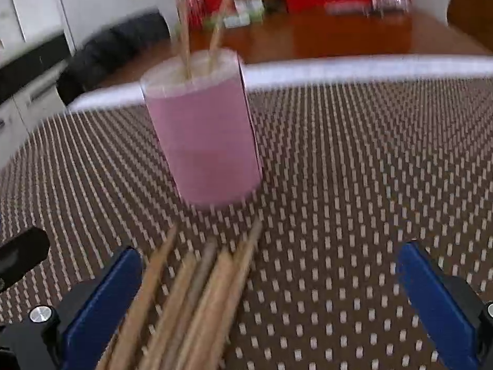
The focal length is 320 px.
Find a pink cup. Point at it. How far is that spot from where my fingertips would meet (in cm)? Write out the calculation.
Where the fingertips would meet: pixel (272, 243), depth ≈ 12.9 cm
Pink cup: pixel (200, 118), depth ≈ 22.1 cm
Forward = object depth - fingertip depth = 22.1 - 12.9 = 9.2 cm
Right of the fingertips ≈ -5.0 cm
Down from the fingertips ≈ -6.1 cm
Straight-line distance = sqrt(forward^2 + right^2 + down^2) = sqrt(9.2^2 + (-5.0)^2 + (-6.1)^2) = 12.1 cm
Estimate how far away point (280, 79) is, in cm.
46.9
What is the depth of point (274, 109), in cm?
39.2
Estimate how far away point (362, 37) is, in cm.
61.3
